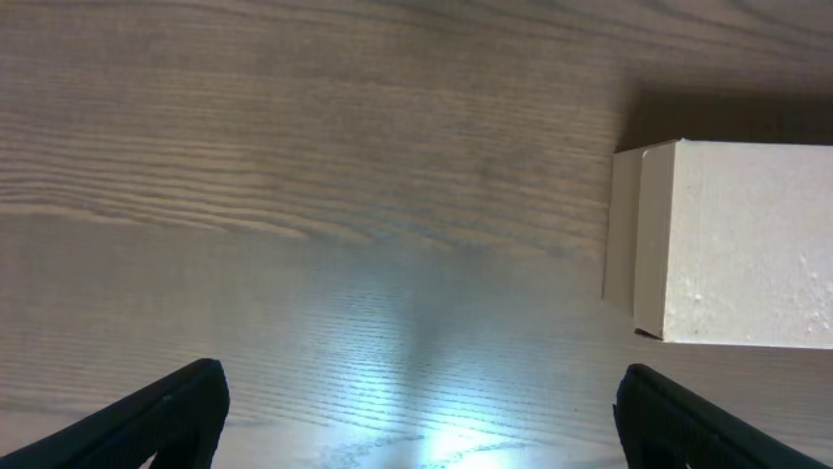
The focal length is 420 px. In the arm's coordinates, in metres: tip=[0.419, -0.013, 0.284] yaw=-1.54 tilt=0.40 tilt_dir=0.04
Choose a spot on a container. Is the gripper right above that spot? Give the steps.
Container: pixel (729, 241)
Going straight down, the gripper lands at: (419, 254)
Error right in the image ~ 0.206 m
Error up in the image ~ 0.022 m
Image right, in the arm's axes = (cos(yaw), sin(yaw)) = (cos(-1.54), sin(-1.54)) = (0.031, -1.000)
Image up, in the arm's axes = (-sin(yaw), cos(yaw)) = (1.000, 0.031)
Move = error right * image right + error up * image up = 0.206 * (0.031, -1.000) + 0.022 * (1.000, 0.031) = (0.028, -0.205) m
Goal = tip + move = (0.419, -0.013) + (0.028, -0.205) = (0.447, -0.218) m
Length of the move = sqrt(0.028**2 + (-0.205)**2) = 0.207 m
Lined up (within 0.02 m)? 0.207 >= 0.02, so no
